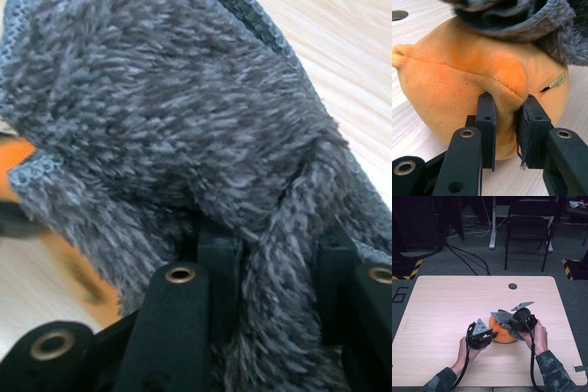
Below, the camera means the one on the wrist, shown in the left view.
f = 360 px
| the grey fuzzy cloth near (164, 129) camera distance (m) | 0.079 |
| the spot at (208, 172) camera distance (m) | 0.079 |
| the spot at (17, 94) camera distance (m) | 0.088 |
| the spot at (328, 105) camera distance (m) | 0.231 |
| the spot at (224, 38) camera distance (m) | 0.085 |
| the spot at (214, 164) camera distance (m) | 0.078 |
| depth separation the spot at (239, 36) to the spot at (352, 148) (m) | 0.133 |
